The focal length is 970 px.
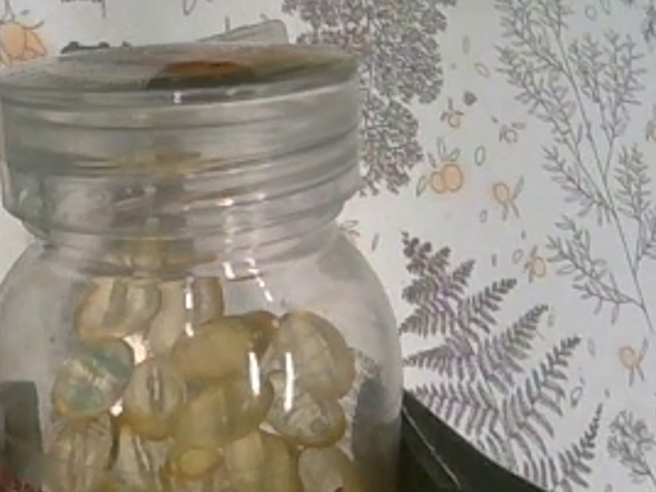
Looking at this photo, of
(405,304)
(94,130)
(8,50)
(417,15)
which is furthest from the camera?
(417,15)

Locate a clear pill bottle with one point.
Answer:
(175, 294)

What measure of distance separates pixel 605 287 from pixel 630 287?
1.4 centimetres

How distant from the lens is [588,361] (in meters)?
0.408

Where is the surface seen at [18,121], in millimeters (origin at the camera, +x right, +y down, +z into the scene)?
(-31, -12, 93)

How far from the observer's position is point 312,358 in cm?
10.0

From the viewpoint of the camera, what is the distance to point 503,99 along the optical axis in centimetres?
41.9

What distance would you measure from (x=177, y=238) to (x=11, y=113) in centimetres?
2.1

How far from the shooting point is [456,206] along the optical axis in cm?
39.4

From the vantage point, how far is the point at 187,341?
9.5 centimetres

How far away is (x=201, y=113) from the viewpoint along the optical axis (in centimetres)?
8.7

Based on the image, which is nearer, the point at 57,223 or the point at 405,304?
the point at 57,223

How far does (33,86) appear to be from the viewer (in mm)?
92

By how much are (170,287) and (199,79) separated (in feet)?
0.068

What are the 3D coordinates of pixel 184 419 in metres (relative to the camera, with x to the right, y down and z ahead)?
(-0.014, 0.017, 0.094)

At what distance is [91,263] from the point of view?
3.73 inches

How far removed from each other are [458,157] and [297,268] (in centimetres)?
30.7

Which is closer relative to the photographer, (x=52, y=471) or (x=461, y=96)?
(x=52, y=471)
